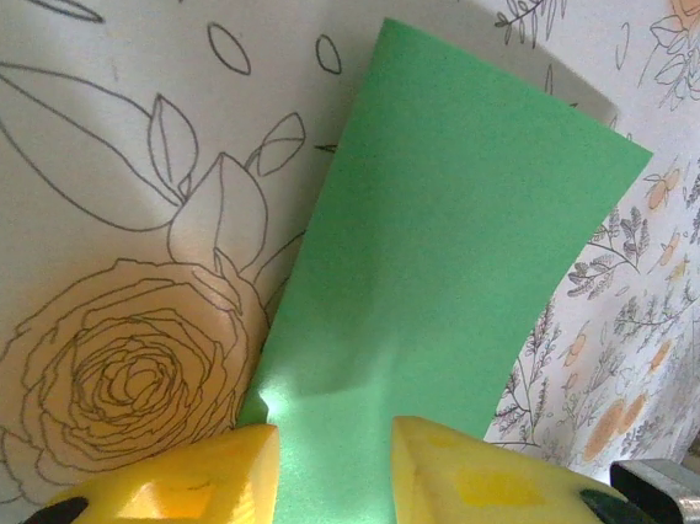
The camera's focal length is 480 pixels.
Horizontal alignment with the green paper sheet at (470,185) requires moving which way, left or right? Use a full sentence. With the gripper as reference, the green paper sheet at (470,185) sits to the right.
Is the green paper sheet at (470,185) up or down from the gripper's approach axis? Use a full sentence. In the gripper's frame, pointing straight at the green paper sheet at (470,185) requires the gripper to move up.
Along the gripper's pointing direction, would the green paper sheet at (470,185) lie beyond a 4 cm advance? Nope.
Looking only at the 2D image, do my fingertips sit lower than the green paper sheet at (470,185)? Yep.
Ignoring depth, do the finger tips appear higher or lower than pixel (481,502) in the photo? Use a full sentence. In the photo, the finger tips appear higher than pixel (481,502).
